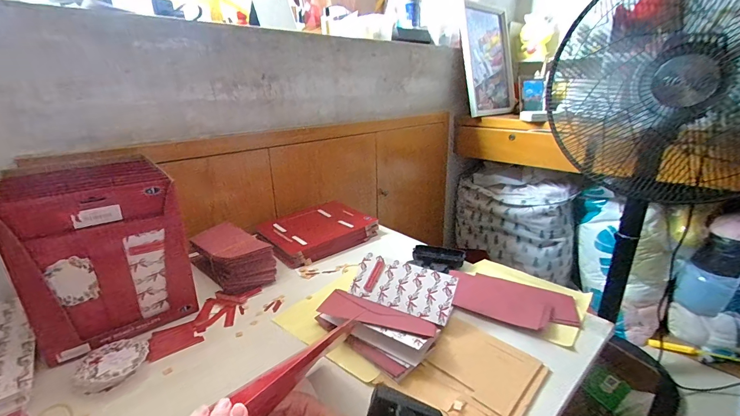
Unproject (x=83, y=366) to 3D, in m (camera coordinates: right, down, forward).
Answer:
(-0.381, 0.211, 0.454)

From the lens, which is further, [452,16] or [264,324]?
[452,16]

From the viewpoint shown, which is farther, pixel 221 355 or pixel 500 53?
pixel 500 53

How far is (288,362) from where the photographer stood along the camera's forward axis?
310 mm

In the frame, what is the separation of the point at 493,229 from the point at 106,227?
4.429 ft

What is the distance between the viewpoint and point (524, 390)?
44.7 centimetres

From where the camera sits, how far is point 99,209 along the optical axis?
18.95 inches

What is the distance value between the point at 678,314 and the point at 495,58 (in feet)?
4.170

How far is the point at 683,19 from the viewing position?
75.3cm

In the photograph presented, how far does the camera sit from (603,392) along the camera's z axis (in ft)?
2.179

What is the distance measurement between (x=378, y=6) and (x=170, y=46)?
1256mm

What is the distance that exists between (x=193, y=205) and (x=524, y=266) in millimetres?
1274

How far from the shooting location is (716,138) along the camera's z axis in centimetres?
71.9

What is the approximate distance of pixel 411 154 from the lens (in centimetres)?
145.6

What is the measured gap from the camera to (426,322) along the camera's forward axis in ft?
1.761

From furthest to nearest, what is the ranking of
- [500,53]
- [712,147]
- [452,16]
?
1. [500,53]
2. [452,16]
3. [712,147]

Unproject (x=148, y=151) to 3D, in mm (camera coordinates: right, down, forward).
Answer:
(-473, -121, 730)

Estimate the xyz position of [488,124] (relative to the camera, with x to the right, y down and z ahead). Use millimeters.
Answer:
(490, -345, 1410)

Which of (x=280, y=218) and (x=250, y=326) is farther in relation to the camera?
(x=280, y=218)

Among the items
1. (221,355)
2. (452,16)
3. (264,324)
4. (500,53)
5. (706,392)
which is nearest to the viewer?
(221,355)

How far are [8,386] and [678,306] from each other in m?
1.763

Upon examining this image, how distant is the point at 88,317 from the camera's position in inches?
19.58

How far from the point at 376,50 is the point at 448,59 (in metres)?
0.427
